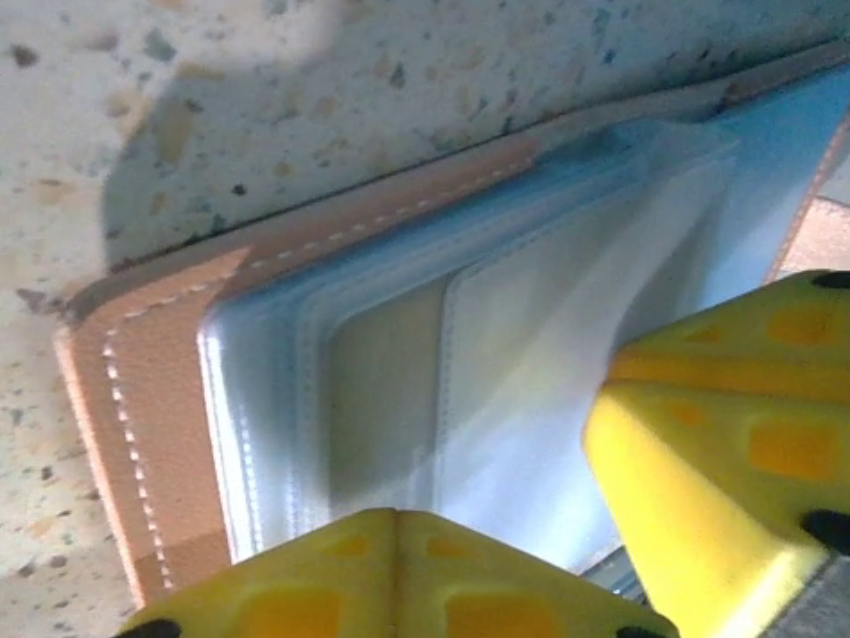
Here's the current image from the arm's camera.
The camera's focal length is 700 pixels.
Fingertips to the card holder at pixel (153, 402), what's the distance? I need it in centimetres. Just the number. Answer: 4.1
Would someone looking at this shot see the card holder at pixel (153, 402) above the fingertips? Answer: yes
